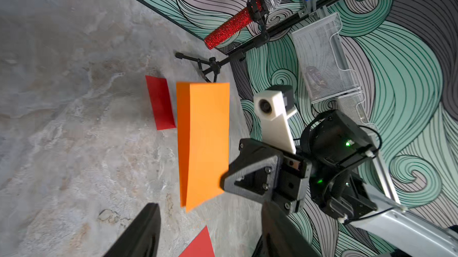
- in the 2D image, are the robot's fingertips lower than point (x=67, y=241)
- no
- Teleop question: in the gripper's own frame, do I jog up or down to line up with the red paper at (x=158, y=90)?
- down
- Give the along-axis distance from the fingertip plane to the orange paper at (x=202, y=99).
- 9.0 centimetres
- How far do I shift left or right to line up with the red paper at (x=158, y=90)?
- left: 12.3 centimetres
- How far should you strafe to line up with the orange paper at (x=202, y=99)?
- left: 0.8 centimetres
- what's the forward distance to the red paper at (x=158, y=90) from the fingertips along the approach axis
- 32.2 centimetres
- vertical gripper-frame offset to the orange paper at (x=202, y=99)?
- up: 2.5 centimetres
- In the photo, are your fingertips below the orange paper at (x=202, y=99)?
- yes
